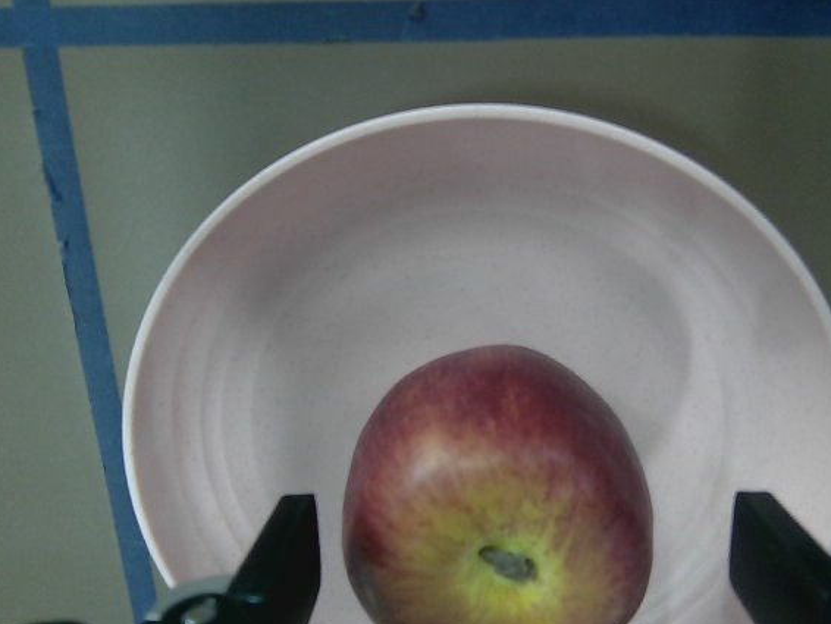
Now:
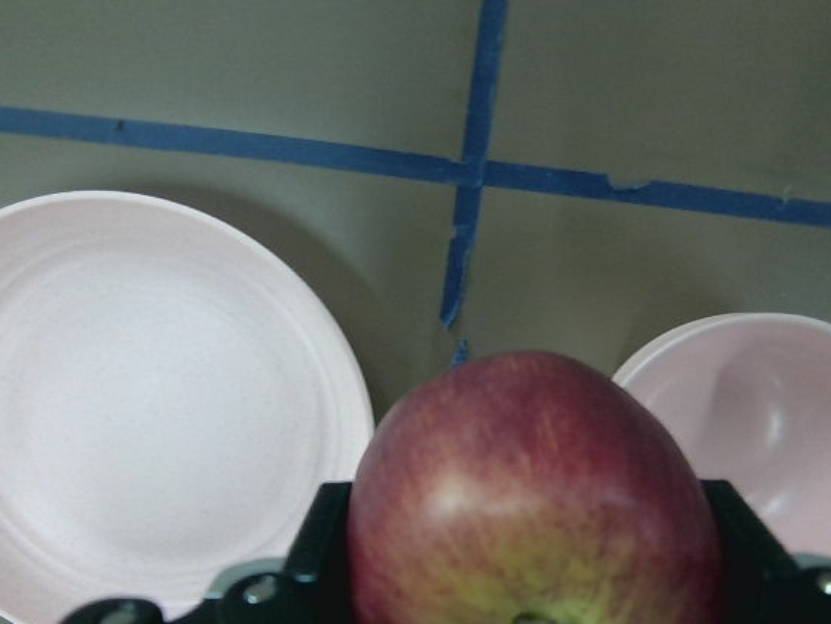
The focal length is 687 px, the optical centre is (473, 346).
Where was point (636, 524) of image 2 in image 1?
moved
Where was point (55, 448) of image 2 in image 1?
hidden
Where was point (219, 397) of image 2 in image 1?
hidden
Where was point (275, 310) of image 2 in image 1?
[678, 267]
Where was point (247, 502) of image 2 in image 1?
hidden
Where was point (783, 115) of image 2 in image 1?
out of view
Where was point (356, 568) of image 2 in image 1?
moved
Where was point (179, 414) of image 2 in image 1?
hidden
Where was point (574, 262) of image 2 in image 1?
out of view
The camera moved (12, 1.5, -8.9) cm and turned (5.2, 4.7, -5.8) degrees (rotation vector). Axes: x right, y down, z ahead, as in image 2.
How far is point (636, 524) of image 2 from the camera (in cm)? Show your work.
Same point in image 1: it moved, so can't triangulate
Estimated depth ~ 11.4 cm
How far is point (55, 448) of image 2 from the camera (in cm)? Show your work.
Same point in image 1: hidden, so can't triangulate
Estimated depth ~ 29.5 cm
